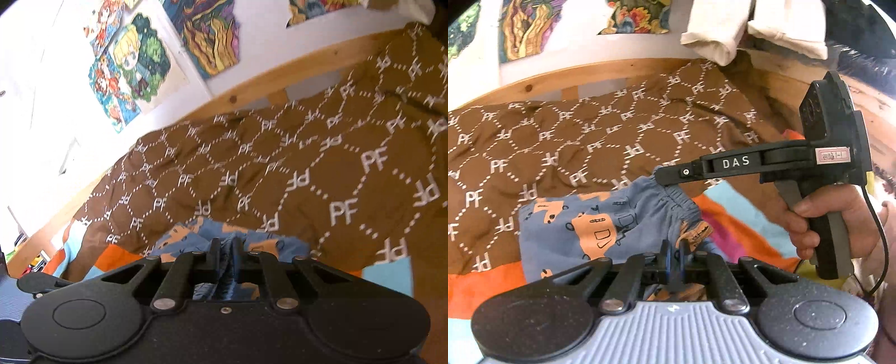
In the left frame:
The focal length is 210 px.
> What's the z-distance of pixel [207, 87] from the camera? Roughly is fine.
559 mm
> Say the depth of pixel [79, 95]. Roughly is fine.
819 mm
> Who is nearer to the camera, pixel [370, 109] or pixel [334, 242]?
pixel [334, 242]
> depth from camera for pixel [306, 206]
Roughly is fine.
225 mm
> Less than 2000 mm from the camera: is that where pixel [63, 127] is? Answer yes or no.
yes
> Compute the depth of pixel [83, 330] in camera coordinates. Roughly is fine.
35 mm
